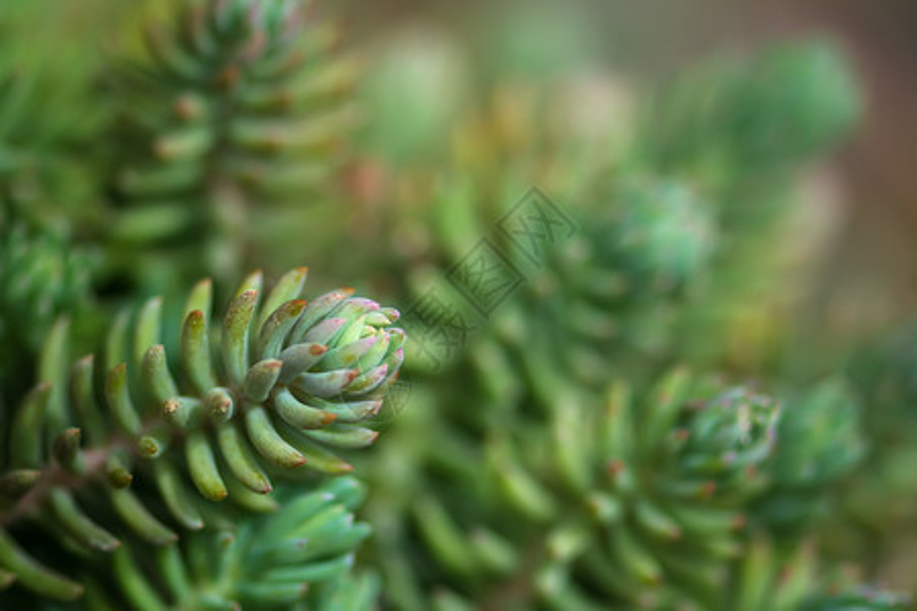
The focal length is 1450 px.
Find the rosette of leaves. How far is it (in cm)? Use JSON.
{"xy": [812, 455], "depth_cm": 19.4}
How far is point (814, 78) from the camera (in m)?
0.24
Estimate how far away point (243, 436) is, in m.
0.16
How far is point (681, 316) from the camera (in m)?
0.22
